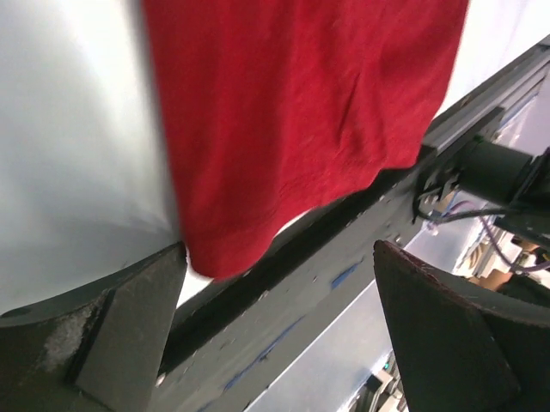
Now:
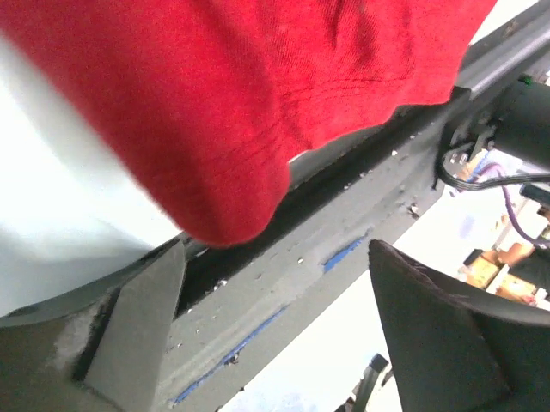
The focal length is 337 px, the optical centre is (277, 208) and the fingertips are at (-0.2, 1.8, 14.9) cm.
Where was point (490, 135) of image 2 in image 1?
[455, 180]
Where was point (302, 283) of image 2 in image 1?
[316, 298]
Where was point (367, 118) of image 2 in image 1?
[358, 183]
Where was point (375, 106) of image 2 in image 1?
[363, 176]
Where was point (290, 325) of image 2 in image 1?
[305, 333]
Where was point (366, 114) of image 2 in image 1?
[358, 181]
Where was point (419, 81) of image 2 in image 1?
[392, 154]
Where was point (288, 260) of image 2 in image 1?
[306, 279]
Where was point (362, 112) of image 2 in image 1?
[355, 180]
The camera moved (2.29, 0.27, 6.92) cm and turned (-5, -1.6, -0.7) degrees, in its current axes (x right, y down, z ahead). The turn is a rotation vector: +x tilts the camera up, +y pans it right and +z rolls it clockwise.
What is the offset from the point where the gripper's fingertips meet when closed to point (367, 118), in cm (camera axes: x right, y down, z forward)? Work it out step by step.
In image 1: (358, 183)
Lens distortion: small
Without the rotation = (358, 183) rotated by (5, 1.6, 0.7) degrees = (369, 154)
Disparity in y = 154 - 118 = 36 px
Pixels from centre = 154 - 208 = -54 px
Depth = (focal length × move down - pixels from centre × move ahead) / disparity = (337 × 0.27 - (-54) × 6.92) / 36 = (90.99 - (-373.68)) / 36 = 464.67 / 36 = 12.9 cm
Right of the camera = (x - centre x) × depth / focal length = (367 - 277) × 12.9 / 337 = 3.4 cm
Down from the camera = (y - centre y) × depth / focal length = (118 - 208) × 12.9 / 337 = -3.4 cm
Offset = (right, down, depth) - fingertips = (3.4, -3.4, 12.9) - (-0.2, 1.8, 14.9) = (3.6, -5.2, -2.0) cm
Would closing now pinch that exact spot? no
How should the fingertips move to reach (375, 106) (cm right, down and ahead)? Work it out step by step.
In image 1: (363, 176)
Lens distortion: small
Without the rotation = (363, 176) rotated by (5, 1.6, 0.7) degrees = (375, 147)
Disparity in y = 147 - 106 = 41 px
Pixels from centre = 147 - 208 = -61 px
Depth = (focal length × move down - pixels from centre × move ahead) / disparity = (337 × 0.27 - (-61) × 6.92) / 41 = (90.99 - (-422.12)) / 41 = 513.11 / 41 = 12.5 cm
Right of the camera = (x - centre x) × depth / focal length = (375 - 277) × 12.5 / 337 = 3.6 cm
Down from the camera = (y - centre y) × depth / focal length = (106 - 208) × 12.5 / 337 = -3.8 cm
Offset = (right, down, depth) - fingertips = (3.6, -3.8, 12.5) - (-0.2, 1.8, 14.9) = (3.8, -5.6, -2.4) cm
Would closing now pinch that exact spot? no
